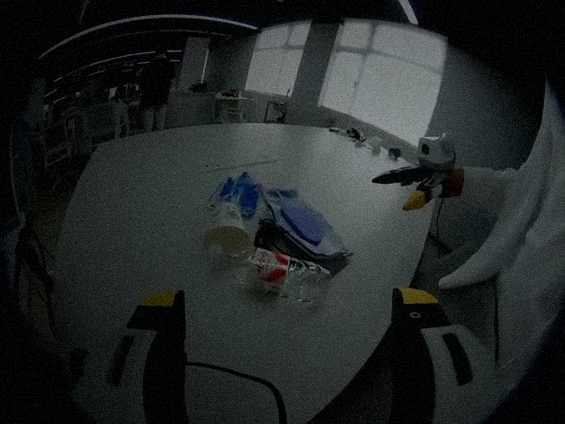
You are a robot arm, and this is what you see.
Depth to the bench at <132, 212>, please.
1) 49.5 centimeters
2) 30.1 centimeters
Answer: 2
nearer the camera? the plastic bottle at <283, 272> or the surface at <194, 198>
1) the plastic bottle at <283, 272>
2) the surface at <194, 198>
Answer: 1
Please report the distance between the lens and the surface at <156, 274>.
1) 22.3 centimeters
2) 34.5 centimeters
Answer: 1
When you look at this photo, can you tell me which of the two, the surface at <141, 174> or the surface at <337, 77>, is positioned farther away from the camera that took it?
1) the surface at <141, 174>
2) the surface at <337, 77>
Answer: 2
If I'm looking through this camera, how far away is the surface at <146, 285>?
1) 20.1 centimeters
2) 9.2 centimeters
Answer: 1
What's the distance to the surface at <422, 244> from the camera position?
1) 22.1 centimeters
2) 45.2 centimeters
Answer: 2
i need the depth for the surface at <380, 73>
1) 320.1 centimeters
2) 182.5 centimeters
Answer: 2
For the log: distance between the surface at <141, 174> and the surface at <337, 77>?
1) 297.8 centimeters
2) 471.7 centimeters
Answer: 1
